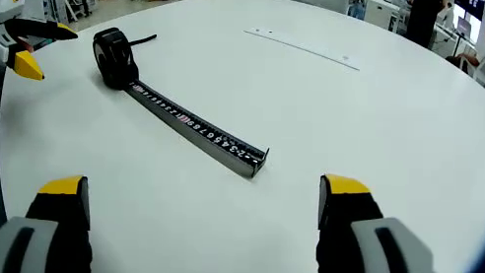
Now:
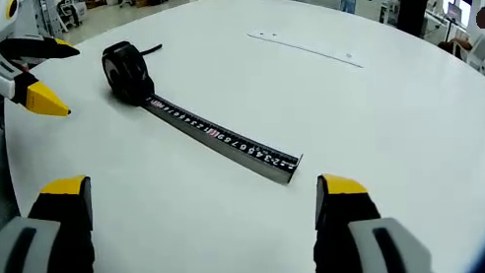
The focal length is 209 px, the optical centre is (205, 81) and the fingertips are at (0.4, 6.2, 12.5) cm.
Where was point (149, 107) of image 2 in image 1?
[131, 92]
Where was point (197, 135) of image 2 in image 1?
[170, 120]
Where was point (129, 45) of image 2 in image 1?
[118, 31]
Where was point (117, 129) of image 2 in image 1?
[99, 111]
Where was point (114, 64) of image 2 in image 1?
[102, 48]
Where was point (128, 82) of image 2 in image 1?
[114, 66]
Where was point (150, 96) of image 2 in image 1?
[133, 81]
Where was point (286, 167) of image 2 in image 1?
[250, 160]
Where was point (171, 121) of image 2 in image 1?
[148, 106]
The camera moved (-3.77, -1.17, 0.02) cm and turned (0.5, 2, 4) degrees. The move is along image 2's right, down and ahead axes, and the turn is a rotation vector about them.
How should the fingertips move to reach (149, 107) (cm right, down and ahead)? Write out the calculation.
In image 1: (131, 92)
Lens distortion: too large to triangulate
Depth by eye ~ 28.9 cm
Right of the camera ~ -8.1 cm
Down from the camera ~ 3.8 cm
From the fingertips = (right, down, depth) - fingertips = (-8.1, 3.8, 28.9) - (0.4, 6.2, 12.5) = (-8.5, -2.4, 16.4) cm
Between the fingers? no
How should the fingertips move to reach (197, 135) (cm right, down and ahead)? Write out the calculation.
In image 1: (170, 120)
Lens distortion: small
With the camera's turn undone = (170, 120) rotated by (-0.5, -2, -4) degrees = (165, 125)
Disparity in x = 165 - 197 = -32 px
Pixels from centre = 165 - 205 = -40 px
Depth = (focal length * move right - pixels from centre * move ahead) / disparity = (209 * (-3.77) - (-40) * 0.02) / (-32) = (-787.93 - (-0.8)) / (-32) = -787.13 / (-32) = 24.6 cm
Right of the camera ~ -1.0 cm
Down from the camera ~ 6.6 cm
From the fingertips = (right, down, depth) - fingertips = (-1.0, 6.6, 24.6) - (0.4, 6.2, 12.5) = (-1.4, 0.4, 12.1) cm
Between the fingers? no
